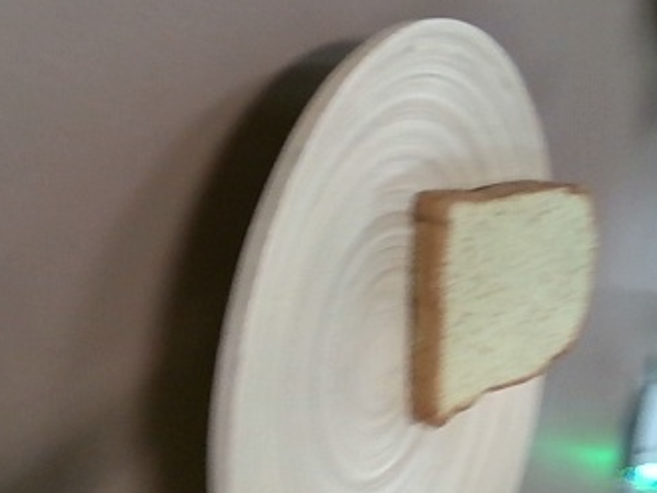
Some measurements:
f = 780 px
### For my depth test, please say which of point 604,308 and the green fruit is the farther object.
I don't see a green fruit.

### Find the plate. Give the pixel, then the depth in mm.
348,416, 334 millimeters

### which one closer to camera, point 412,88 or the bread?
Point 412,88.

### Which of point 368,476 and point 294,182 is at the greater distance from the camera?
Point 368,476.

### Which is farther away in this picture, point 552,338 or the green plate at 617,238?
I'd need a view that shows the green plate, and this one doesn't.

